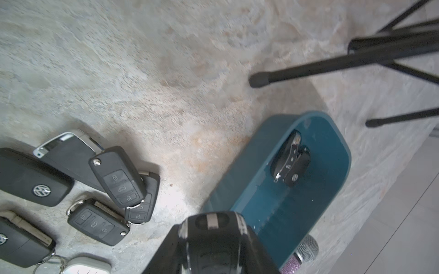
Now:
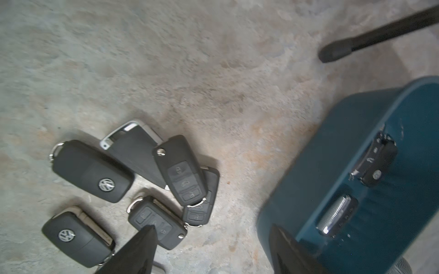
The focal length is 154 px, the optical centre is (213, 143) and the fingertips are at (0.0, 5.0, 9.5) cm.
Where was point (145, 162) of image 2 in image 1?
[83, 170]
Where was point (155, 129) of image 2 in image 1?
[94, 138]
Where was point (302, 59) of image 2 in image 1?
[235, 83]
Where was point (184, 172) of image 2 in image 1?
[120, 179]
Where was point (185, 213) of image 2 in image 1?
[126, 213]
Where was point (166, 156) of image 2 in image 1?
[101, 166]
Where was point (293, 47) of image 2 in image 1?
[226, 72]
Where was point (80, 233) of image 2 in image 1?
[14, 236]
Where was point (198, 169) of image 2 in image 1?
[135, 177]
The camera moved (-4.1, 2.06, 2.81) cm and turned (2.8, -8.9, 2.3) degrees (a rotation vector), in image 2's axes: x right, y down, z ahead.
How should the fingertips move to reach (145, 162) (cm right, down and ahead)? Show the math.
Same point in image 1: (83, 170)
Lens distortion: small
Corrected for the turn = (83, 170) rotated by (-2.8, 8.9, -2.3) degrees = (120, 179)
Parallax in x = 120 − 145 = -25 px
Pixels from centre = 120 − 213 = -93 px
Depth = (focal length × move right − pixels from centre × move ahead) / parallax = (154 × (-4.1) − (-93) × 2.81) / (-25) = (-631.4 − (-261.33)) / (-25) = -370.07 / (-25) = 14.8 cm
Right of the camera = (x − centre x) × depth / focal length = (145 − 213) × 14.8 / 154 = -6.5 cm
Down from the camera = (y − centre y) × depth / focal length = (162 − 143) × 14.8 / 154 = 1.8 cm
Offset = (right, down, depth) − fingertips = (-6.5, 1.8, 14.8) − (0.0, 5.0, 9.5) = (-6.5, -3.2, 5.3) cm
Between the fingers? no
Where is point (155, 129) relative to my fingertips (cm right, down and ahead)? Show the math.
Same point in image 1: (94, 138)
Lens distortion: small
Corrected for the turn = (94, 138) rotated by (-2.8, 8.9, -2.3) degrees = (128, 150)
Parallax in x = 128 − 155 = -27 px
Pixels from centre = 128 − 213 = -85 px
Depth = (focal length × move right − pixels from centre × move ahead) / parallax = (154 × (-4.1) − (-85) × 2.81) / (-27) = (-631.4 − (-238.85)) / (-27) = -392.55 / (-27) = 14.5 cm
Right of the camera = (x − centre x) × depth / focal length = (155 − 213) × 14.5 / 154 = -5.5 cm
Down from the camera = (y − centre y) × depth / focal length = (129 − 143) × 14.5 / 154 = -1.3 cm
Offset = (right, down, depth) − fingertips = (-5.5, -1.3, 14.5) − (0.0, 5.0, 9.5) = (-5.5, -6.3, 5.0) cm
Between the fingers? no
